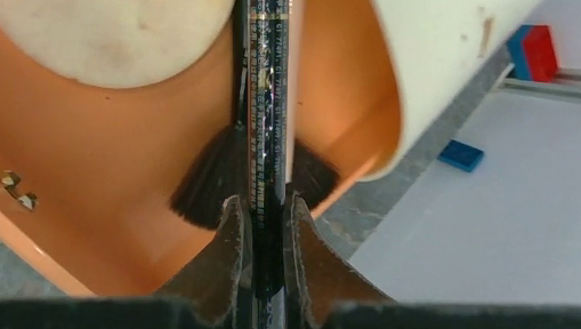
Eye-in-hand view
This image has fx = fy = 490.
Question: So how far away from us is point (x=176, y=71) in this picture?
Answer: Looks like 18.7 centimeters.

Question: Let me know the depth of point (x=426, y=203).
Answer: 61.1 centimeters or so.

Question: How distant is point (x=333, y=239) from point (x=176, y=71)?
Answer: About 36.6 centimeters.

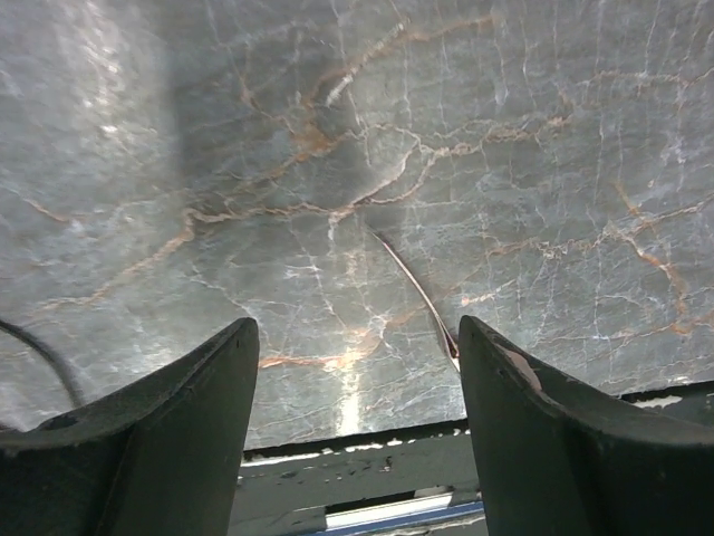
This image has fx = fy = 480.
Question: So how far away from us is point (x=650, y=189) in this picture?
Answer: Looks like 19.3 centimeters.

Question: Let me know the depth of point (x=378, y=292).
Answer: 18.8 centimeters or so.

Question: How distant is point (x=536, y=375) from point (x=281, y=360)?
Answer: About 11.8 centimeters.

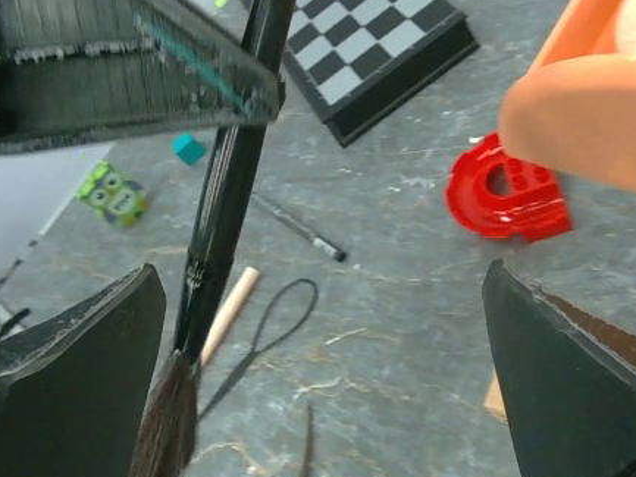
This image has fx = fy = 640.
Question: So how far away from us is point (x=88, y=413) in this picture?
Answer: Looks like 10.3 centimeters.

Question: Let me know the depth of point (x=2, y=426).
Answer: 7.7 centimeters or so.

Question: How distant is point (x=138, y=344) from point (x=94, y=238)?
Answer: About 64.4 centimeters.

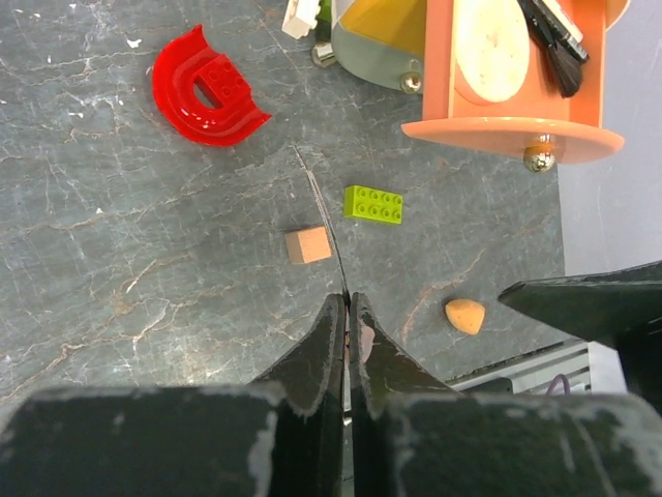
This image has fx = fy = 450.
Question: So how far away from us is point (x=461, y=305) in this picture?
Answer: Looks like 52.2 centimeters.

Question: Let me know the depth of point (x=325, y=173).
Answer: 46.3 centimeters or so.

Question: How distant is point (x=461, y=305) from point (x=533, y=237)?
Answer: About 20.5 centimeters.

